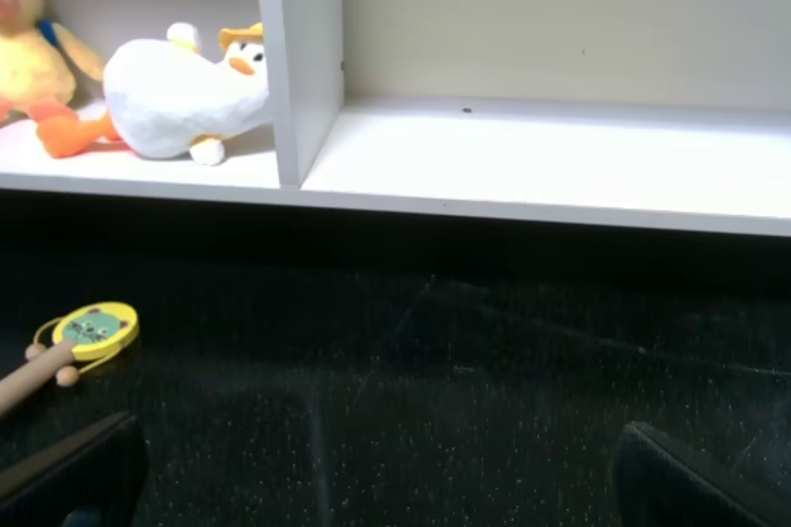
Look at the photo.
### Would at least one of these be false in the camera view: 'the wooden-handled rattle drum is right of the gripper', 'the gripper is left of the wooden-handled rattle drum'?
yes

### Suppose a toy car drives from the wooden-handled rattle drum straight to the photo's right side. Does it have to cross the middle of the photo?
yes

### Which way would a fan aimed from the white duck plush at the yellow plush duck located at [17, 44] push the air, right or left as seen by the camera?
left

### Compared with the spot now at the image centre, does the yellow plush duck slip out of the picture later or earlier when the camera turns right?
earlier

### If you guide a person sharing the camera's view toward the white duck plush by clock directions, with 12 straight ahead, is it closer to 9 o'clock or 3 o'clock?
9 o'clock

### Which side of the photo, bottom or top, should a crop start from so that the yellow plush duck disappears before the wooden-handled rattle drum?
top

